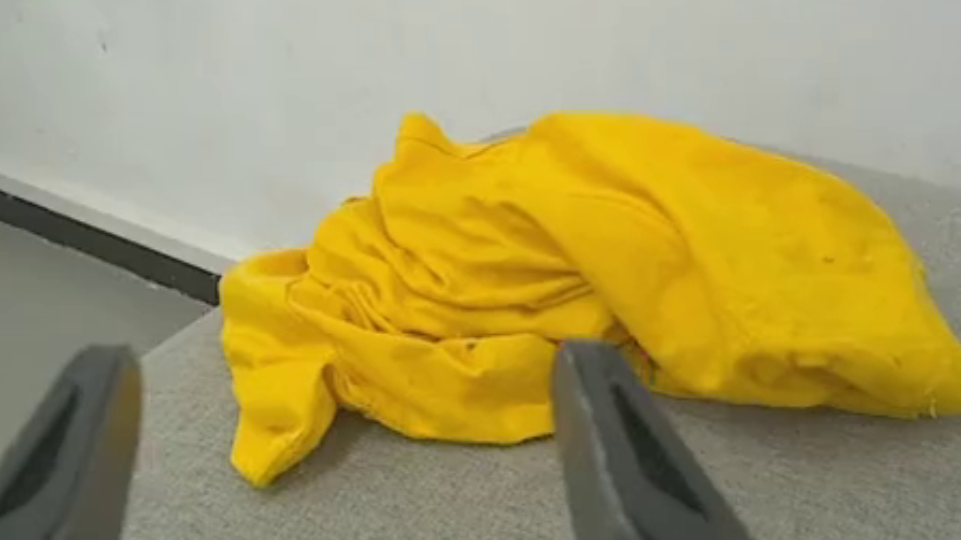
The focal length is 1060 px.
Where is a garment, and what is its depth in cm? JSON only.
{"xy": [615, 229], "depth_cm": 33.8}
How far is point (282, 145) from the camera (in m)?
1.02
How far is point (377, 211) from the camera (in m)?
0.41
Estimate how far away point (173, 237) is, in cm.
119.6
